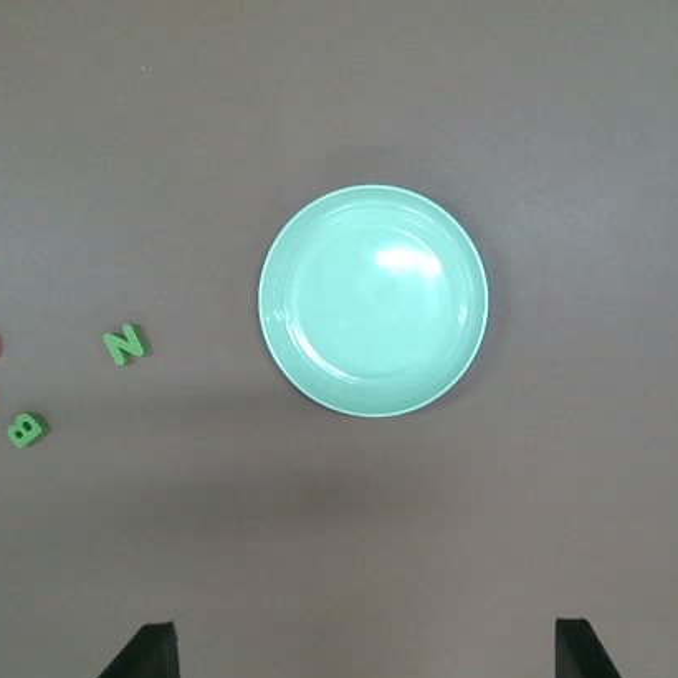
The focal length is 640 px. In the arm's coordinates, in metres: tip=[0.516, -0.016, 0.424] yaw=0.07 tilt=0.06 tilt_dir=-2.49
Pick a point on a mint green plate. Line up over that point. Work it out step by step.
Mint green plate: pixel (374, 301)
Spot straight below the gripper: (415, 398)
Error right in the picture ≈ -0.035 m
Error up in the picture ≈ 0.085 m
Picture right, in the arm's axes = (cos(yaw), sin(yaw)) = (cos(0.07), sin(0.07)) = (0.998, 0.070)
Picture up, in the arm's axes = (-sin(yaw), cos(yaw)) = (-0.070, 0.998)
Move = error right × picture right + error up × picture up = -0.035 × (0.998, 0.070) + 0.085 × (-0.070, 0.998) = (-0.041, 0.082) m
Goal = tip + move = (0.516, -0.016) + (-0.041, 0.082) = (0.475, 0.066) m
Distance to move = √((-0.041)² + 0.082²) = 0.092 m
Lined up already (within 0.02 m)? 0.092 ≥ 0.02, so no
